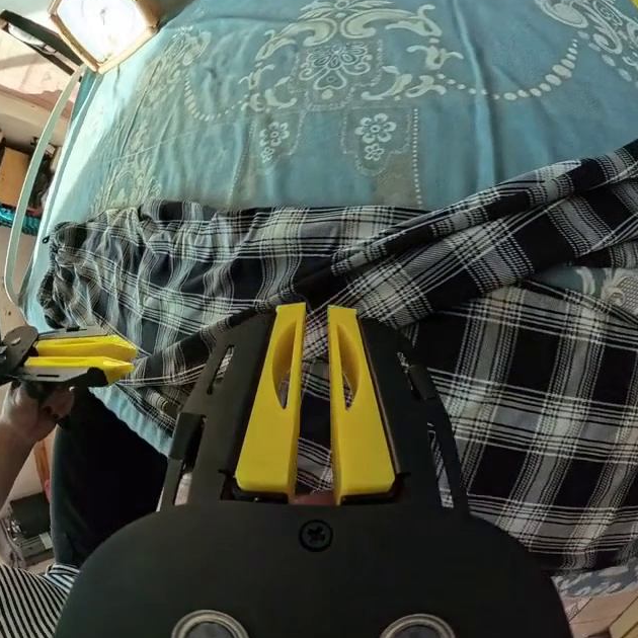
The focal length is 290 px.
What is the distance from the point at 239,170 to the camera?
0.947ft

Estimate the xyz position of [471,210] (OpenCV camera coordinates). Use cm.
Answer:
(10.8, -7.7, 17.8)

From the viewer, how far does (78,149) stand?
0.573 m

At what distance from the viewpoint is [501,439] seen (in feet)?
0.552

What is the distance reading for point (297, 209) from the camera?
249mm

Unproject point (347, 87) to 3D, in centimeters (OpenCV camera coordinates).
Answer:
(3.2, -24.1, 24.1)

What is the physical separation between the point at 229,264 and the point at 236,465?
9.13 inches

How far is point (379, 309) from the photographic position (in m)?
0.208

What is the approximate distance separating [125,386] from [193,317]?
16.4 cm

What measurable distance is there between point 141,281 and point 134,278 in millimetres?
20

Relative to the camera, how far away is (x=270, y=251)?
0.247 metres

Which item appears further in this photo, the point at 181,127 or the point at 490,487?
the point at 181,127

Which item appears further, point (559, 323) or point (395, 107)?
point (395, 107)

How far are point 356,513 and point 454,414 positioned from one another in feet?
0.533

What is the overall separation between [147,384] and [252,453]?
1.023 ft

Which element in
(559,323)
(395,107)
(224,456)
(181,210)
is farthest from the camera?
(181,210)

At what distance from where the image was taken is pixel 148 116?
0.402 metres

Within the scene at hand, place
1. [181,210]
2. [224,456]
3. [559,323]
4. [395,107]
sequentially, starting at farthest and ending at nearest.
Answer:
[181,210] > [395,107] > [559,323] > [224,456]

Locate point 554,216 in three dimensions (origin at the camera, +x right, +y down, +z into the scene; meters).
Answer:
(0.167, -0.072, 0.155)

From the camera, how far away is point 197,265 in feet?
0.950

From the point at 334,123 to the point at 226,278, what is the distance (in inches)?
7.46

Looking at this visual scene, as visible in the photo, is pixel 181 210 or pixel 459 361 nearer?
pixel 459 361

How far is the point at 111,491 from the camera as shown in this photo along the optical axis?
327 mm
